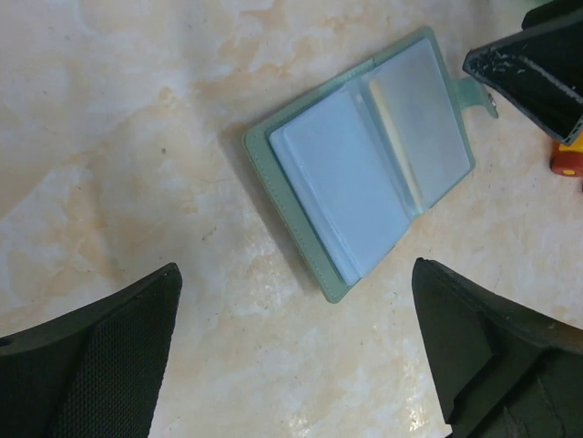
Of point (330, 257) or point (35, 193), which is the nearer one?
point (35, 193)

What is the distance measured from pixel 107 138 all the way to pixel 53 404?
0.124 meters

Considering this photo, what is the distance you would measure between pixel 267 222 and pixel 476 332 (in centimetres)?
13.4

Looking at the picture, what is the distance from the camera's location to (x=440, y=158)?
25.8 cm

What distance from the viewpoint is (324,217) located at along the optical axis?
0.208 meters

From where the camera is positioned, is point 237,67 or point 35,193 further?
point 237,67

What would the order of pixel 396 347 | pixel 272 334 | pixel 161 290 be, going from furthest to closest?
1. pixel 396 347
2. pixel 272 334
3. pixel 161 290

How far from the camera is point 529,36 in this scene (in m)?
0.202

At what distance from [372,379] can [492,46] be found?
21.6 cm

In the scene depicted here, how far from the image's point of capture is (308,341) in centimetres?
23.0

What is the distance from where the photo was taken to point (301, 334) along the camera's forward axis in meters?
0.227

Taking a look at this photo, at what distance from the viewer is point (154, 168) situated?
181mm

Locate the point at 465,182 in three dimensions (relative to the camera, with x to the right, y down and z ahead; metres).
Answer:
(0.127, -0.026, 0.284)

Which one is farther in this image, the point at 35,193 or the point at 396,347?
the point at 396,347

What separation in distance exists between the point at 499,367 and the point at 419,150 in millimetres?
184

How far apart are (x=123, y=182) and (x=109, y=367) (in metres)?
0.101

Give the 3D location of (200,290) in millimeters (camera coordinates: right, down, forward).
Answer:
(-45, 35, 197)

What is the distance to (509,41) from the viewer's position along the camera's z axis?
0.211 meters

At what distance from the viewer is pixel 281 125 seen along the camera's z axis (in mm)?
197

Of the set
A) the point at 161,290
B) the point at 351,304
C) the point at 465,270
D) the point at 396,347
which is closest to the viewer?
the point at 161,290

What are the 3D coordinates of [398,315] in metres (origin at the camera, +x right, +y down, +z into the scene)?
(0.072, 0.065, 0.263)

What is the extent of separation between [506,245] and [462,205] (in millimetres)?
68

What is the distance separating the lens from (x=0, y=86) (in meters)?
0.152
